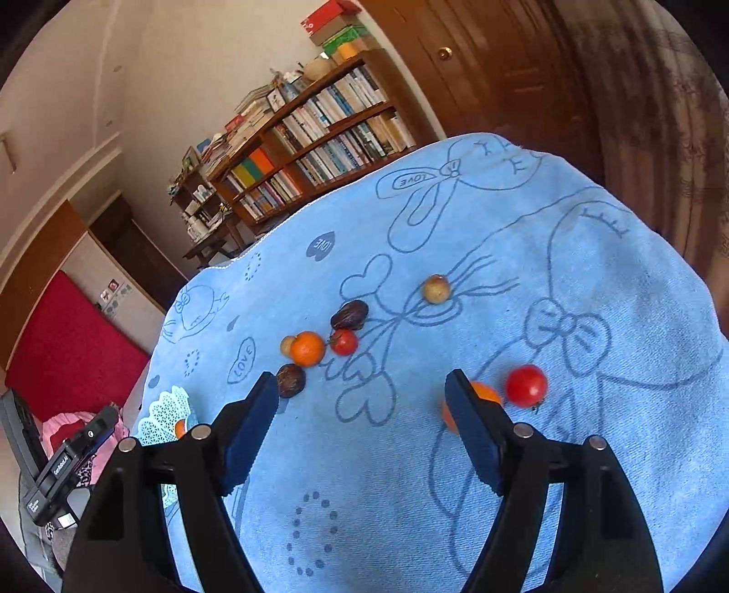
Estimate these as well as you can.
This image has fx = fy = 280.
When the wrist drifts right in the image from above the lone tan fruit at <436, 289>, is it going away from or toward the tan round fruit at <286, 345>?
[A] away from
[B] toward
Answer: [A] away from
To bring the cherry tomato at <526, 386> into the middle of the view after focusing on the tan round fruit at <286, 345>, should I tell the operator to pan right or left?
[A] left
[B] right
Answer: [B] right
After turning the picture upside down, would the lone tan fruit at <436, 289> end up nearer the bottom edge than the cherry tomato at <526, 386>?
[A] yes
[B] no
Answer: [A] yes
